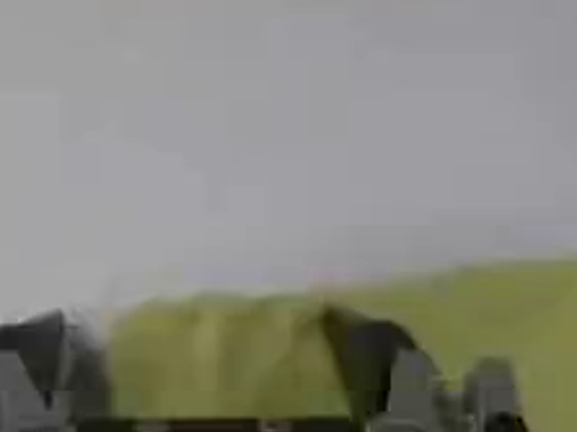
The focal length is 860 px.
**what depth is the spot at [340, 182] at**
Around 0.30 metres

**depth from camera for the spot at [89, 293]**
Around 0.25 metres

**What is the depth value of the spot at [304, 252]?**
Around 0.27 metres

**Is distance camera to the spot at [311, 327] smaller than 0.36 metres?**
Yep

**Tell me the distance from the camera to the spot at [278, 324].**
Around 0.24 metres

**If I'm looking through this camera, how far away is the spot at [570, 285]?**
Around 0.27 metres

